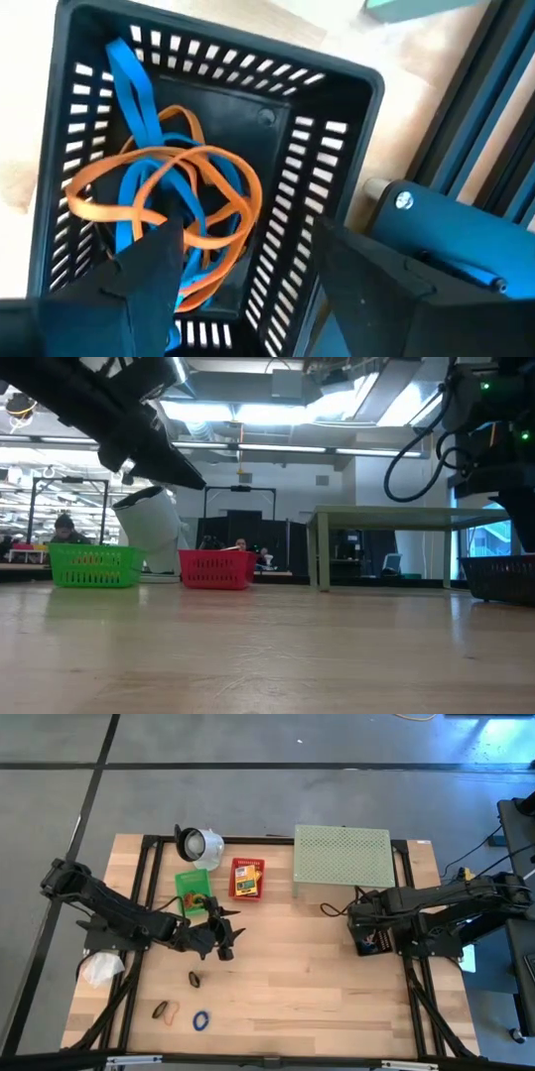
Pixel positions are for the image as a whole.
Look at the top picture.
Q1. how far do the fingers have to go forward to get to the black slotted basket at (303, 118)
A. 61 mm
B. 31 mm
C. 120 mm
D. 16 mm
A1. A

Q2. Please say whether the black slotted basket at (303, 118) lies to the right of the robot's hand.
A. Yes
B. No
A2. A

